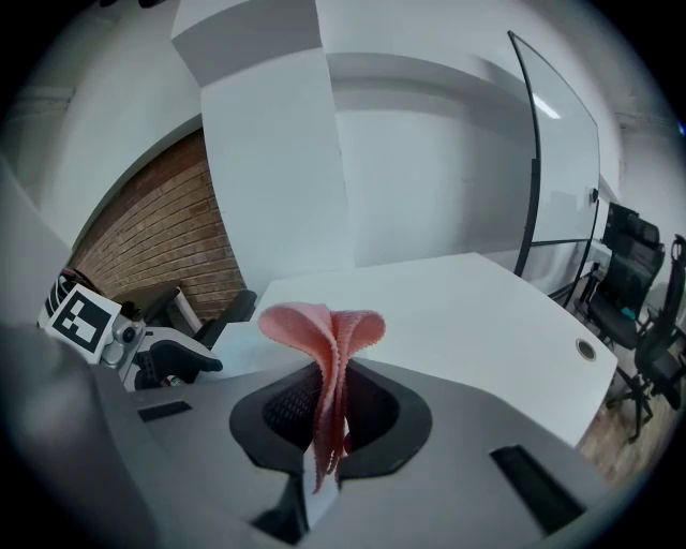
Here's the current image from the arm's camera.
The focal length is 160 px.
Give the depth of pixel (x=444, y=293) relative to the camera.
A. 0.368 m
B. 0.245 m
A

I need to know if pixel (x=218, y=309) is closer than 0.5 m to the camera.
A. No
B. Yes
A

